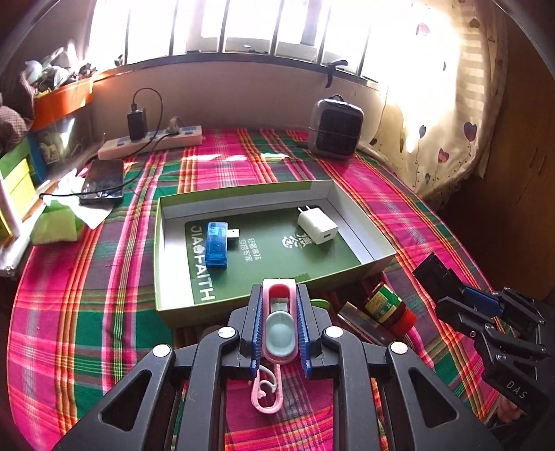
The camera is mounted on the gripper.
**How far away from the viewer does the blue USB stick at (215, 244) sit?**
roughly 20.5 centimeters

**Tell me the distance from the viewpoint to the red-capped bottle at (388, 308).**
roughly 16.9 centimeters

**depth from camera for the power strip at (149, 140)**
roughly 37.1 centimeters

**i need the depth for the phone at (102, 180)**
roughly 25.4 centimeters

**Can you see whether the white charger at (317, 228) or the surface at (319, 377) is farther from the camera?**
the white charger at (317, 228)

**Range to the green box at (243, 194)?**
roughly 26.2 centimeters

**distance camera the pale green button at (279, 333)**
roughly 9.4 centimeters

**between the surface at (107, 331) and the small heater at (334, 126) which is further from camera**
the small heater at (334, 126)

